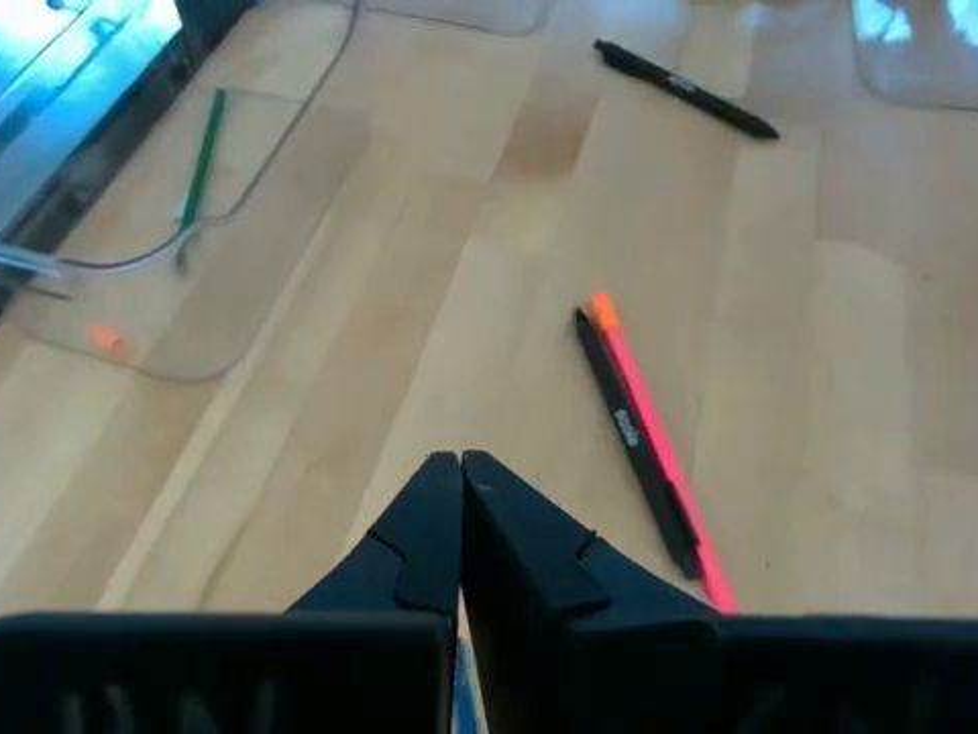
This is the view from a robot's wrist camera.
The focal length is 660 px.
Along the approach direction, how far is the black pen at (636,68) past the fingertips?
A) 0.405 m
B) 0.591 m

A) 0.405 m

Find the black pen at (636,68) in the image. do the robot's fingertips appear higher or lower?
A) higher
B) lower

B) lower

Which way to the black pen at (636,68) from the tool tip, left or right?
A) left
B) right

B) right

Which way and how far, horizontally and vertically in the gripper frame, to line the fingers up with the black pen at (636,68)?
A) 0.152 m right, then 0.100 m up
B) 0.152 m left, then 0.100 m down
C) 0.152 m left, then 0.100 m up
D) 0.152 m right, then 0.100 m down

A) 0.152 m right, then 0.100 m up

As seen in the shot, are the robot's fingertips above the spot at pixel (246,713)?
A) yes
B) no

A) yes

